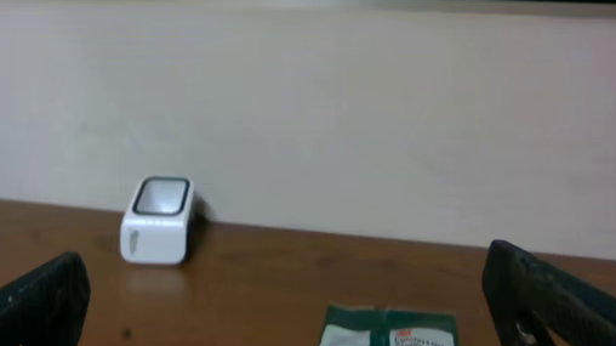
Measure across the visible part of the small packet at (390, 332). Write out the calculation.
Actual span ≈ 13.5 cm
Opposite edges: (323, 332), (456, 332)
Span in the image = 456 - 323 = 133 px
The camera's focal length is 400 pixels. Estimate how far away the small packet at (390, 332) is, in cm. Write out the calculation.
Depth = focal length * actual span / span in the image = 400 * 13.5 / 133 = 40.6 cm
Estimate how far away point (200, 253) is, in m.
0.58
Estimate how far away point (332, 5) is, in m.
0.57
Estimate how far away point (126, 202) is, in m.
0.69
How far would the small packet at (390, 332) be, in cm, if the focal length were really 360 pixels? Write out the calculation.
Depth = focal length * actual span / span in the image = 360 * 13.5 / 133 = 36.5 cm
